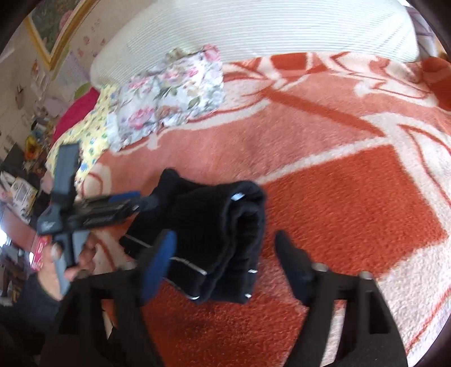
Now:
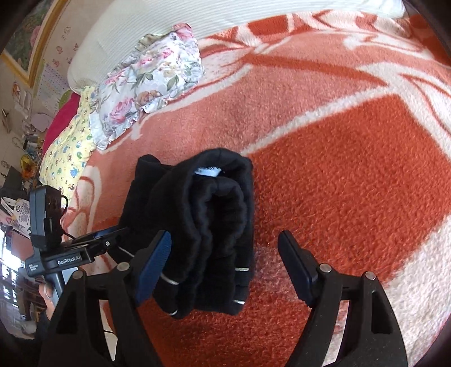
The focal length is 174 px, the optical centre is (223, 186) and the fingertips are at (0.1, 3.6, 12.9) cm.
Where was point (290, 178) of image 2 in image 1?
[291, 209]
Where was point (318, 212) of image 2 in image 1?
[309, 237]
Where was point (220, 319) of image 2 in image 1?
[221, 316]
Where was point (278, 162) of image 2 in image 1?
[284, 195]
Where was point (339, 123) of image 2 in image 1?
[337, 168]
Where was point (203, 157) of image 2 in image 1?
[240, 186]
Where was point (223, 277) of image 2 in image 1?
[237, 275]
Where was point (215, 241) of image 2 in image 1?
[237, 248]
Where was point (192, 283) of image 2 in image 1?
[214, 277]
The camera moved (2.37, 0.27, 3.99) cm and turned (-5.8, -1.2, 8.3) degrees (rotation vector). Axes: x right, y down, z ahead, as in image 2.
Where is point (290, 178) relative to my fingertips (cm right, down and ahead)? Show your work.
Match in image 1: (291, 209)
Lens distortion: small
Corrected for the turn = (291, 209) rotated by (5.8, 1.2, -8.3) degrees = (296, 181)
Parallax in x = 296 − 290 = 6 px, too small to triangulate
Estimated depth ≈ 14.8 cm
Right of the camera ≈ 6.0 cm
Down from the camera ≈ -0.7 cm
From the fingertips = (right, down, depth) − fingertips = (6.0, -0.7, 14.8) − (0.1, 3.6, 12.9) = (5.9, -4.3, 1.9) cm
If I closed now, would that point be between the fingertips? no
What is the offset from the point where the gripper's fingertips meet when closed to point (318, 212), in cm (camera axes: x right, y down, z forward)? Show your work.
Match in image 1: (309, 237)
Lens distortion: too large to triangulate
Estimated depth ≈ 12.3 cm
Right of the camera ≈ 7.6 cm
Down from the camera ≈ 2.1 cm
From the fingertips = (right, down, depth) − fingertips = (7.6, 2.1, 12.3) − (0.1, 3.6, 12.9) = (7.5, -1.5, -0.6) cm
If I closed now, would that point be between the fingertips? no
